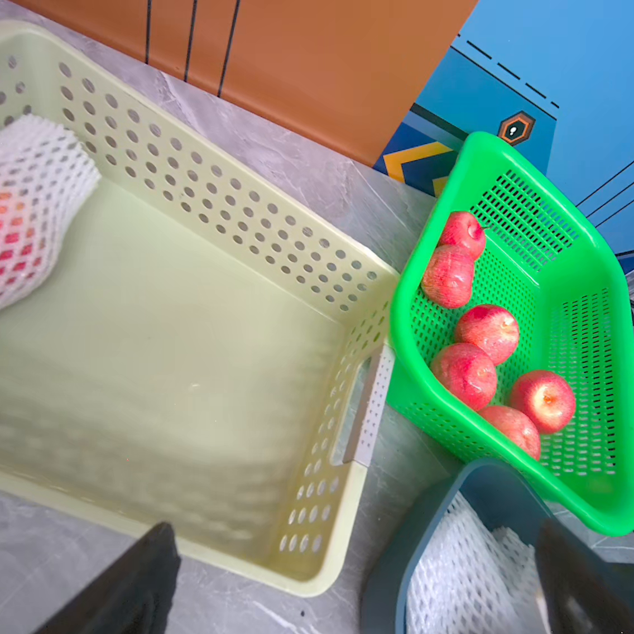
**Question:** How far forward is the pale yellow basket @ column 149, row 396, measured from the fingertips along where the gripper points?
**Answer:** About 14.1 cm.

**Question:** Where is the pale yellow basket left-right relative to the gripper fingers, and how far?
**Answer:** Something like 13.8 cm left.

